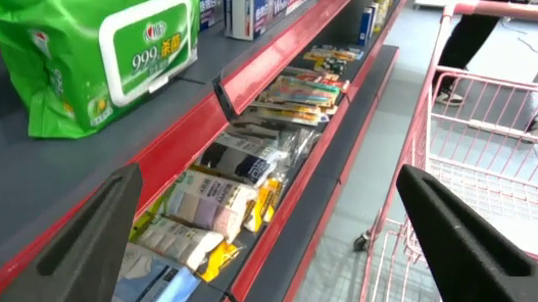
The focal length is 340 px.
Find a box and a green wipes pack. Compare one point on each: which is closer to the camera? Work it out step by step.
Box: at (157, 285), depth ≈ 60.5 cm
Green wipes pack: at (94, 52), depth ≈ 25.7 cm
Compare the depths: 25.7 < 60.5
Answer: green wipes pack
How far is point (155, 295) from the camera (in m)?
0.591
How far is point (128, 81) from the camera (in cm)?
29.2
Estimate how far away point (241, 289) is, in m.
0.664
